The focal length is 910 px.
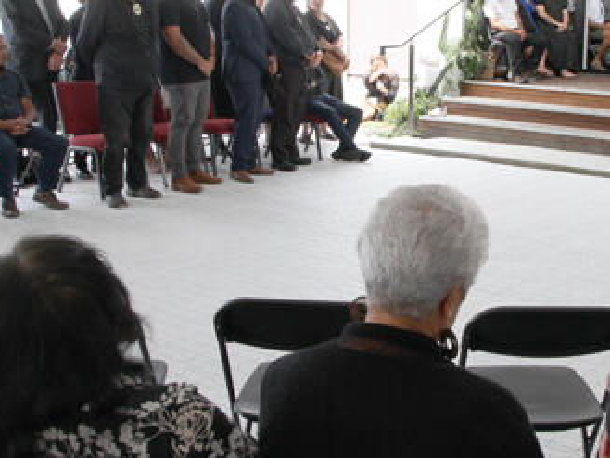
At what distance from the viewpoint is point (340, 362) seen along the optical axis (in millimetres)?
1484

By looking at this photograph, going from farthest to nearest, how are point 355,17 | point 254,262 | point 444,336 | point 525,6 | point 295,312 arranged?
point 355,17 → point 525,6 → point 254,262 → point 295,312 → point 444,336

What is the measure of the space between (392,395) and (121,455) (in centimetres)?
42

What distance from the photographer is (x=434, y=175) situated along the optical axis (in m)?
8.01

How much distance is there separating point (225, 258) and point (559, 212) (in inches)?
99.5

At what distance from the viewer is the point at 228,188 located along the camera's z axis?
24.6 ft

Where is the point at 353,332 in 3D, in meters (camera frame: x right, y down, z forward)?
(0.08, 0.17, 1.53)

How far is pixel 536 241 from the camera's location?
5714 mm

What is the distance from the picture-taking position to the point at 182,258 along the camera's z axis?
5.51 meters

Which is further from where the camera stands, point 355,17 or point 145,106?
point 355,17

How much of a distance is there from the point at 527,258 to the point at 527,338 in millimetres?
2992

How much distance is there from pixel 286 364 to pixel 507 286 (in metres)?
3.46

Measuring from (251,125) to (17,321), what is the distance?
20.9 ft

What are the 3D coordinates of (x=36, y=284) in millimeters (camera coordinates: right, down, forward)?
(-402, 82, 1491)

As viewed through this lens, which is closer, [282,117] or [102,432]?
[102,432]

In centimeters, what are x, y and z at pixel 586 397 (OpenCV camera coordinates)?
(75, 46, 238)

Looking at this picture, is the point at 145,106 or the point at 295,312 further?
the point at 145,106

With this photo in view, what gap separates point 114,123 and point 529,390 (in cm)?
486

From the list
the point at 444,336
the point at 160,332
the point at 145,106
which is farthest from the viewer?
the point at 145,106

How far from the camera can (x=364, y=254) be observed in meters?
1.67

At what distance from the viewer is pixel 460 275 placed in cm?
164

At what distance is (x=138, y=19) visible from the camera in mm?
6716

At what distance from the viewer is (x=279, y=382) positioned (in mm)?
1540
